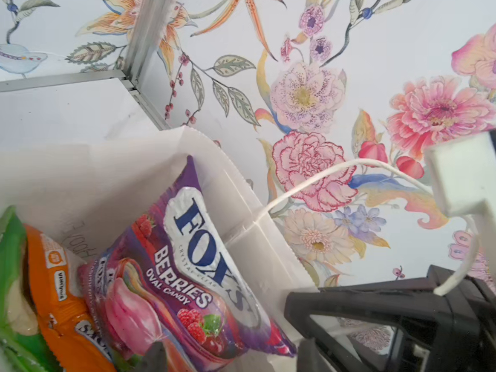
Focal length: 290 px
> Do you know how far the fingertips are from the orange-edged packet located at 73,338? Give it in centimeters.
approx. 14.2 cm
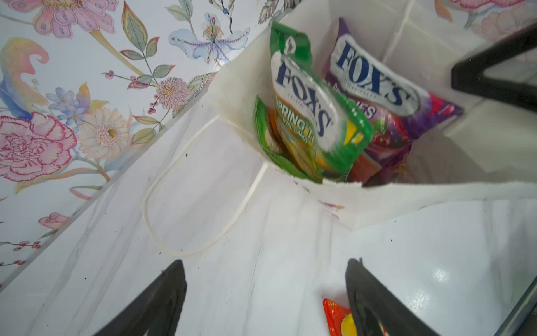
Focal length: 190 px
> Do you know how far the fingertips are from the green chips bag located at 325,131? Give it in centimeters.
approx. 10.1 cm
